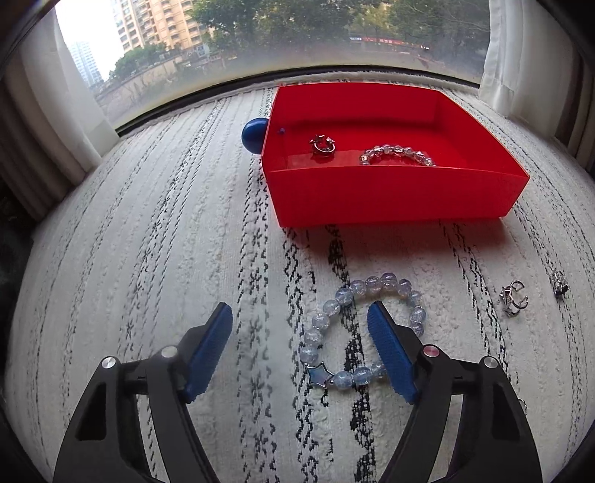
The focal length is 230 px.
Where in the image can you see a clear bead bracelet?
(398, 154)

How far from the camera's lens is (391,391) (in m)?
0.095

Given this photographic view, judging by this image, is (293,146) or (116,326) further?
(293,146)

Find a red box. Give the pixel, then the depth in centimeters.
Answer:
(391, 197), 12.9 centimeters

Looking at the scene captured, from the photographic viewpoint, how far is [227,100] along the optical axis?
37.2 centimetres

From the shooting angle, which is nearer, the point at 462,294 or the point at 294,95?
the point at 462,294

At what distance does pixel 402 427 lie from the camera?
82 mm

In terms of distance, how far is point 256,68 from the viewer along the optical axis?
1.225ft

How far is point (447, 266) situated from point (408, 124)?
0.663ft

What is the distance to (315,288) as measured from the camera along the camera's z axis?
13.6cm

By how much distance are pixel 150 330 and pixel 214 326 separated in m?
0.081

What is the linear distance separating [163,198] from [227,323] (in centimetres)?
17.5

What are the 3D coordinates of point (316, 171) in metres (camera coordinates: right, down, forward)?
(0.010, -0.040, 0.116)

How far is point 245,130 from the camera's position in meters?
0.176

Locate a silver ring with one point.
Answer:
(324, 146)

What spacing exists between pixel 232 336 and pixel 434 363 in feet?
0.352

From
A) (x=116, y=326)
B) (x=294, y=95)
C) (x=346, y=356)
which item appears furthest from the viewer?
(x=294, y=95)

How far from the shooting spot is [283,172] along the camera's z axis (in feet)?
0.385

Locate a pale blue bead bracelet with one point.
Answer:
[337, 297]

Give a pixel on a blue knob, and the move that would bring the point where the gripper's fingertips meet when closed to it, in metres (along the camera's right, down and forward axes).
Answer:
(254, 136), offset (-0.036, -0.129, 0.045)

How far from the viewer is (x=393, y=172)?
11.3cm

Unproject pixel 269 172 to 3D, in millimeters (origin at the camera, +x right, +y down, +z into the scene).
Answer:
(-14, -40, 117)
